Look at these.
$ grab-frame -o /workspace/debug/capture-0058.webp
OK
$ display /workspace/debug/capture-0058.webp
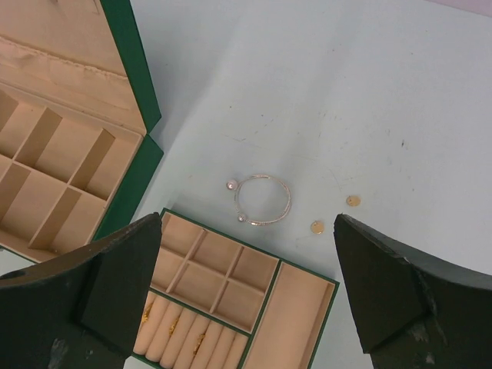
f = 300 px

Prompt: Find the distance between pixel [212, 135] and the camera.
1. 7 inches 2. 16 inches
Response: 2

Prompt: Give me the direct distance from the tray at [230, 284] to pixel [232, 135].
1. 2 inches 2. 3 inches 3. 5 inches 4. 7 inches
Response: 4

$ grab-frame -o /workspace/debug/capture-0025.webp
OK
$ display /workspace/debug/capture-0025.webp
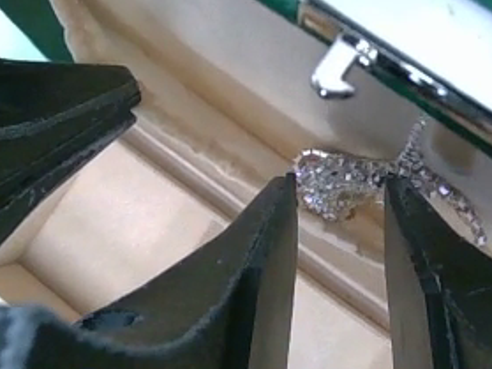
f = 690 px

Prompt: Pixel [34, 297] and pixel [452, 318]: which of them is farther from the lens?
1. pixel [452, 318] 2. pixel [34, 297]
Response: 2

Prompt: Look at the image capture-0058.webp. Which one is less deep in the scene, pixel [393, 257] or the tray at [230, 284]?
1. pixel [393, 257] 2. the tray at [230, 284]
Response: 1

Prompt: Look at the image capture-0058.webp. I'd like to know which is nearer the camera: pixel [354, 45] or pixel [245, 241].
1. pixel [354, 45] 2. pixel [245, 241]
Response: 2

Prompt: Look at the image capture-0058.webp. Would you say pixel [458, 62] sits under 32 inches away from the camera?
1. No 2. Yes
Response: 2

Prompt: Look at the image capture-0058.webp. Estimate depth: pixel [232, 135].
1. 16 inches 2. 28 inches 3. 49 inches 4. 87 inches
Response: 1

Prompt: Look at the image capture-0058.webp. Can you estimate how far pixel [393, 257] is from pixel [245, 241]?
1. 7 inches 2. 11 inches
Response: 2

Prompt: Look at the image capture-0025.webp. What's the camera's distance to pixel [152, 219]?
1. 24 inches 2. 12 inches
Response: 2

